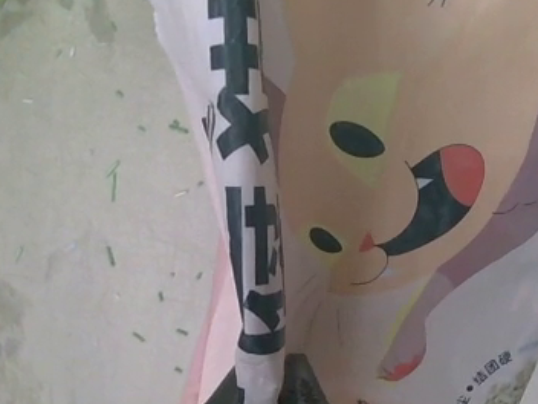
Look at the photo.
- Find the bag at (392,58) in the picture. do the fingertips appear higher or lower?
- lower
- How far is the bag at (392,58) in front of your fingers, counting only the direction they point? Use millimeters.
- 44 millimetres
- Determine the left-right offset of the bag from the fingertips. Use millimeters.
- 28 millimetres to the right
